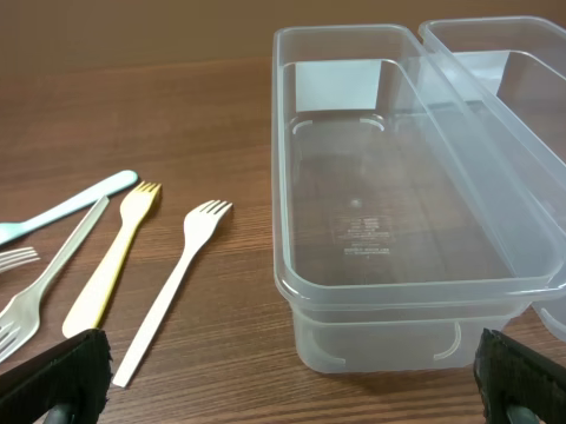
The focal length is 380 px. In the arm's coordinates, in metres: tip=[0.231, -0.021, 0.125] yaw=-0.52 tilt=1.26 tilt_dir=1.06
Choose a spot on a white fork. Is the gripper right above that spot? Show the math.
White fork: pixel (12, 329)
Spot straight below the gripper: below the image
Error right in the image ≈ -0.189 m
Error up in the image ≈ 0.081 m
Image right, in the arm's axes = (cos(yaw), sin(yaw)) = (cos(-0.52), sin(-0.52)) = (0.868, -0.497)
Image up, in the arm's axes = (-sin(yaw), cos(yaw)) = (0.497, 0.868)
Move = error right × image right + error up × image up = -0.189 × (0.868, -0.497) + 0.081 × (0.497, 0.868) = (-0.124, 0.164) m
Goal = tip + move = (0.231, -0.021) + (-0.124, 0.164) = (0.107, 0.143) m
Length of the move = √((-0.124)² + 0.164²) = 0.206 m
Lined up (within 0.02 m)? 0.206 ≥ 0.02, so no
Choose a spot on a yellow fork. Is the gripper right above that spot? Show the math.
Yellow fork: pixel (85, 313)
Spot straight below the gripper: below the image
Error right in the image ≈ -0.145 m
Error up in the image ≈ 0.092 m
Image right, in the arm's axes = (cos(yaw), sin(yaw)) = (cos(-0.52), sin(-0.52)) = (0.868, -0.497)
Image up, in the arm's axes = (-sin(yaw), cos(yaw)) = (0.497, 0.868)
Move = error right × image right + error up × image up = -0.145 × (0.868, -0.497) + 0.092 × (0.497, 0.868) = (-0.080, 0.152) m
Goal = tip + move = (0.231, -0.021) + (-0.080, 0.152) = (0.151, 0.131) m
Length of the move = √((-0.080)² + 0.152²) = 0.172 m
Lined up (within 0.02 m)? 0.172 ≥ 0.02, so no
